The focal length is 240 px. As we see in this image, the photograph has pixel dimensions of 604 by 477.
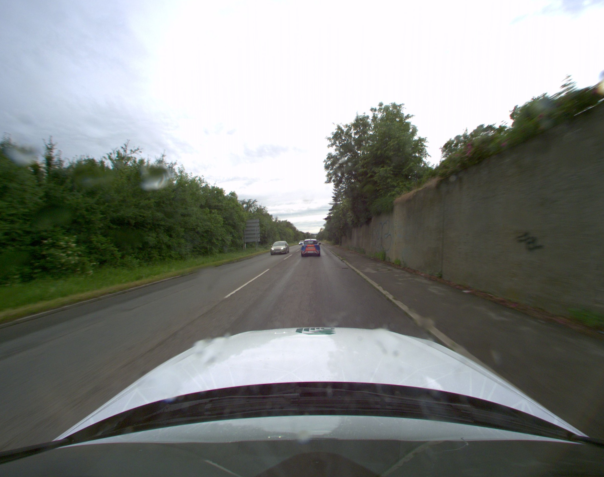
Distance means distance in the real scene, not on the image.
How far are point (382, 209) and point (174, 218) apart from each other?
15.3 meters

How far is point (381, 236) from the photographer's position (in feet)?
47.8

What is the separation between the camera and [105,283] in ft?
33.4

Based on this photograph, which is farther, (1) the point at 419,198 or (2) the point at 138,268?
(2) the point at 138,268

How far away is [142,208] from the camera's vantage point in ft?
48.9

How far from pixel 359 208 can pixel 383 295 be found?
13578 millimetres

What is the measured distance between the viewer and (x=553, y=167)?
395 centimetres

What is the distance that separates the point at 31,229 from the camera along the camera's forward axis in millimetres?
10037

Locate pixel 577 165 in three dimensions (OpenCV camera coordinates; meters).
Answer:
(4.37, -1.14, 3.55)

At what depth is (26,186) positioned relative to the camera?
9608 mm

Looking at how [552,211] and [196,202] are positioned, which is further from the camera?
[196,202]

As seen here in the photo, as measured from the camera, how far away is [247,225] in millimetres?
35869

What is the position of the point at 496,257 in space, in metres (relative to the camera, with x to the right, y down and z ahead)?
(4.39, 0.43, 5.14)

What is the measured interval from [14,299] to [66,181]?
27.8 feet

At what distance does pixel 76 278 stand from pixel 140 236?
520 centimetres

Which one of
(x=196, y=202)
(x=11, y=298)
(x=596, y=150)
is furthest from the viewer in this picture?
(x=196, y=202)

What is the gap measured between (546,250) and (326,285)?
17.4 feet

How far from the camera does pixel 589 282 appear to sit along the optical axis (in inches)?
131

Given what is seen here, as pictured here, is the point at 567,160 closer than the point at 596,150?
No

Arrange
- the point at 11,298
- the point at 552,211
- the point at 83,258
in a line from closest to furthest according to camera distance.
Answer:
the point at 552,211 < the point at 11,298 < the point at 83,258

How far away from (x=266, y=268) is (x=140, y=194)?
430 inches

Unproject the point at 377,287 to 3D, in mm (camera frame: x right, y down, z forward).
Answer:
(2286, 1433, 7001)

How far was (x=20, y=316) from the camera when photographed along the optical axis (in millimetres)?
5786
